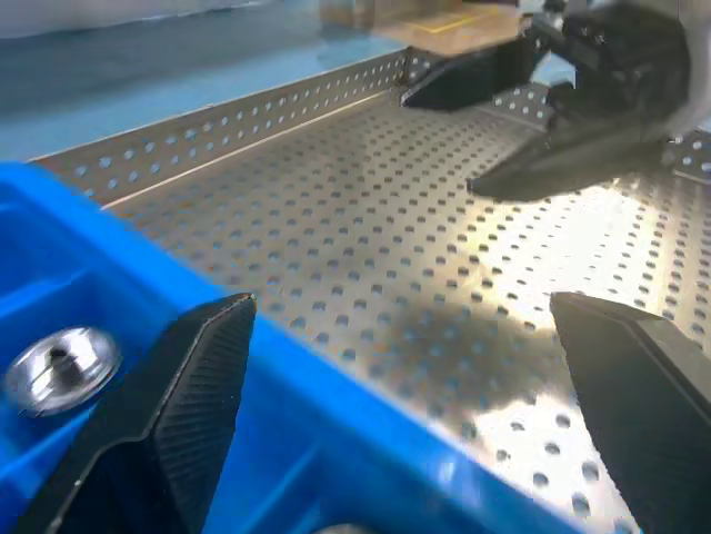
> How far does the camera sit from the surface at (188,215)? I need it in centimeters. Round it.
27 centimeters
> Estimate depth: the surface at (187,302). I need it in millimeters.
132 millimeters
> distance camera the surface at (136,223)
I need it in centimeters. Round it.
26 centimeters
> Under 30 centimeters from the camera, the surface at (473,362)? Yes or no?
yes
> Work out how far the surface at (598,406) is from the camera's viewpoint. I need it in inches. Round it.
3 inches
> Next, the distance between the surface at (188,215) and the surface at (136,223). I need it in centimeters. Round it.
3 centimeters
